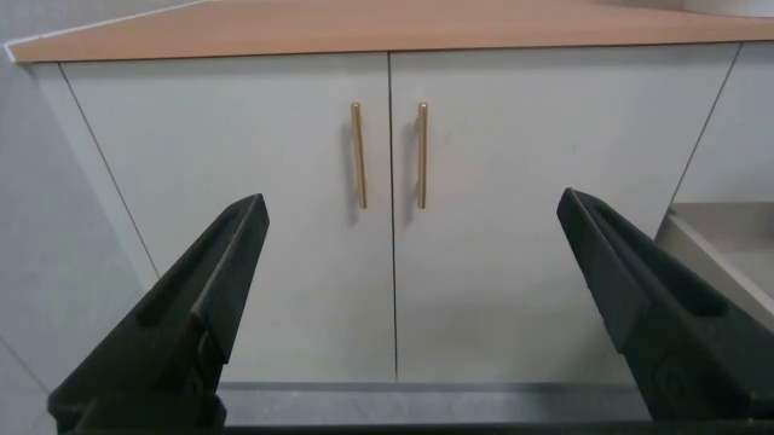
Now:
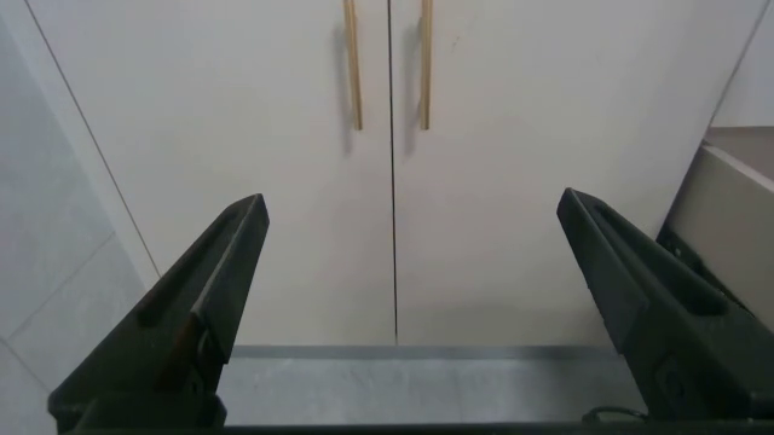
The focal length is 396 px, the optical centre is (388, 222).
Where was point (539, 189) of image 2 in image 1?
[525, 251]
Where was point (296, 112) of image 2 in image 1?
[307, 190]
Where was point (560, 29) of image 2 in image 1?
[539, 125]
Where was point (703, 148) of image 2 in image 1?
[668, 216]
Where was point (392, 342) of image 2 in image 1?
[392, 378]
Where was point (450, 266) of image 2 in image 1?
[445, 314]
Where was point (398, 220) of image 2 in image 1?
[398, 277]
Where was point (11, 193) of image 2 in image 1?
[57, 267]
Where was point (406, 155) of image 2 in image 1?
[405, 224]
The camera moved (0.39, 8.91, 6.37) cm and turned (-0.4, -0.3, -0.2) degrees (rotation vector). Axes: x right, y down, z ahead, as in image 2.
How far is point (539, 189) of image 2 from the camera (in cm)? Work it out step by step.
Match in image 1: (525, 251)
Lens distortion: small
Without the rotation = (525, 251) rotated by (0.4, 0.3, 0.2) degrees = (527, 249)
Parallax in y = 249 - 189 = 60 px
Pixels from centre = 249 - 222 = 27 px
Depth = (focal length * move down - pixels from centre * move ahead) / parallax = (396 * 8.91 - 27 * 6.37) / 60 = (3528.36 - 171.99) / 60 = 3356.37 / 60 = 55.9 cm
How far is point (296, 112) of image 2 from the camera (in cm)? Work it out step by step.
Match in image 1: (307, 190)
Lens distortion: small
Without the rotation = (307, 190) rotated by (0.4, 0.3, 0.2) degrees = (309, 187)
Parallax in y = 187 - 112 = 75 px
Pixels from centre = 187 - 222 = -35 px
Depth = (focal length * move down - pixels from centre * move ahead) / parallax = (396 * 8.91 - (-35) * 6.37) / 75 = (3528.36 - (-222.95)) / 75 = 3751.31 / 75 = 50.0 cm
